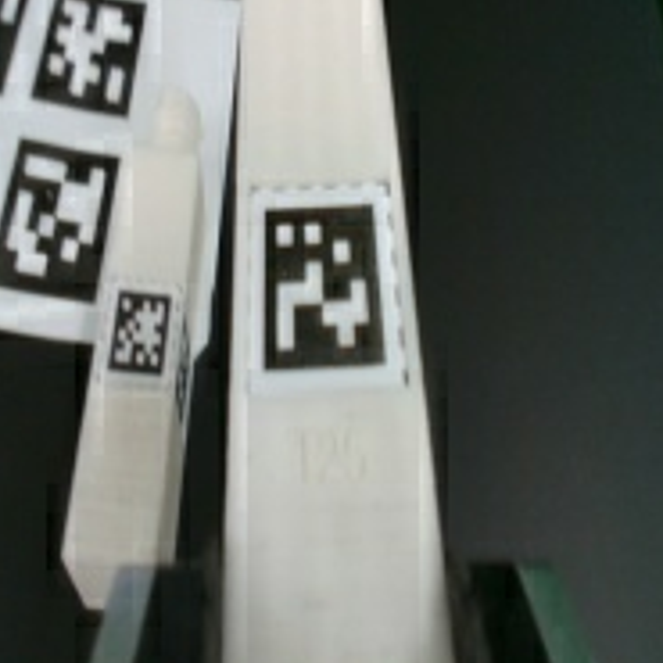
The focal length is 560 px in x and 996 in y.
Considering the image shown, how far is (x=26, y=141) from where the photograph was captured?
267mm

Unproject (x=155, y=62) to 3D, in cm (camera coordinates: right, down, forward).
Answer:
(-9.2, -7.9, 29.2)

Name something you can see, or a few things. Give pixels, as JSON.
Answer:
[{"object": "leg", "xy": [317, 288]}]

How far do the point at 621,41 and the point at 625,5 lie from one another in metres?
0.020

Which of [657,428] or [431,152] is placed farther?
[431,152]

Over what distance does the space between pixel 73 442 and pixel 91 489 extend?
0.044 m

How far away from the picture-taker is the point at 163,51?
29.4 centimetres

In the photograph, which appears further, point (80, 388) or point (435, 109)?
point (435, 109)

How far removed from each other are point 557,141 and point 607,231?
1.45 inches

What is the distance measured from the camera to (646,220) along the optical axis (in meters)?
0.289

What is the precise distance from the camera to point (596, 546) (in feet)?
0.765

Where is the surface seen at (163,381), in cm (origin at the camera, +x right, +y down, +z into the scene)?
(-6.1, 1.0, 20.3)

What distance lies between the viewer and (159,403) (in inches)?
7.87

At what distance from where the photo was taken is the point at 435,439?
24.1cm

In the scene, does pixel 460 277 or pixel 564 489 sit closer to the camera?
pixel 564 489

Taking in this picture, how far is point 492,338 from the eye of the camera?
10.20 inches

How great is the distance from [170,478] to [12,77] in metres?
0.163

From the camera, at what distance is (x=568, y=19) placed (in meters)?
0.331
